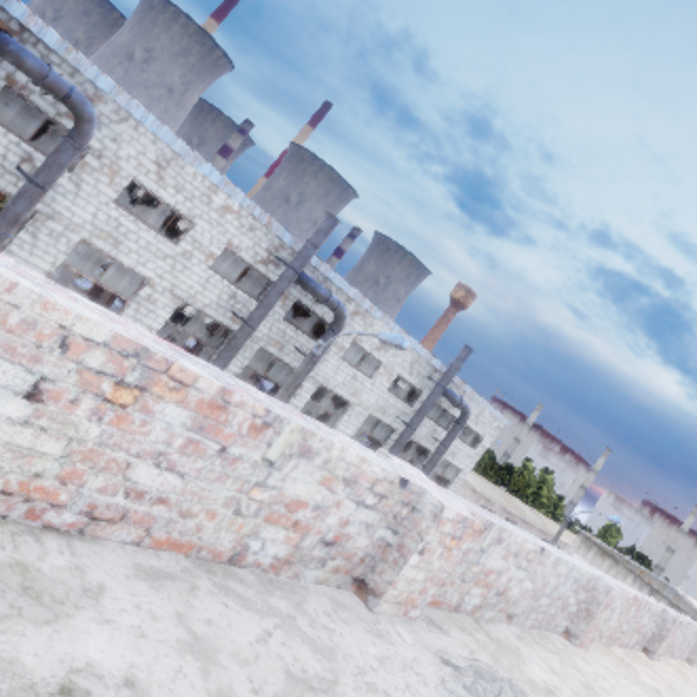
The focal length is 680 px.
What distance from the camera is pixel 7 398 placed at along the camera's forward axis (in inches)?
100

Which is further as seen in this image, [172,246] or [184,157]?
[172,246]

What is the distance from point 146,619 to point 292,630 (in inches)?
37.1

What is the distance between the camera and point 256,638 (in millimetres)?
3202

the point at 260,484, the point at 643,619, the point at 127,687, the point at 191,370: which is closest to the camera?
the point at 127,687

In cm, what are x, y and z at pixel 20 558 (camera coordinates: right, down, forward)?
(-113, 72, 262)

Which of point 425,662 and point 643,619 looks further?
point 643,619

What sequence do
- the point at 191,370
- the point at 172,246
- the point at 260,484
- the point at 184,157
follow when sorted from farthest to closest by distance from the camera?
the point at 172,246 > the point at 184,157 > the point at 260,484 > the point at 191,370

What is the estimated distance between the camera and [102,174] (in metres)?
22.1

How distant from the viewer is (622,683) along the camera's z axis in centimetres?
779

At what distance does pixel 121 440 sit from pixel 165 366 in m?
0.35

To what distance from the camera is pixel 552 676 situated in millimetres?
5987

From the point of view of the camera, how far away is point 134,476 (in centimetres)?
305

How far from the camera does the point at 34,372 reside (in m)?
2.56

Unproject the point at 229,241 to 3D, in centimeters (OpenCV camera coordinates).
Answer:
(-438, -416, 2608)

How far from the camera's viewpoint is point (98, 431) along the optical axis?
283 centimetres

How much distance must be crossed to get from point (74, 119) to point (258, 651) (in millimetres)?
19977

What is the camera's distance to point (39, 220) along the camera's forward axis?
21.8 metres

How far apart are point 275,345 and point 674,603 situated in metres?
40.4

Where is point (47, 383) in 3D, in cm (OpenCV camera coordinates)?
(-106, 11, 260)

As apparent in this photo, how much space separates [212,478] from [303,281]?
82.8 feet

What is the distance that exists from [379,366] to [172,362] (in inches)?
1270

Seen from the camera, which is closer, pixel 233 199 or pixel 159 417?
pixel 159 417
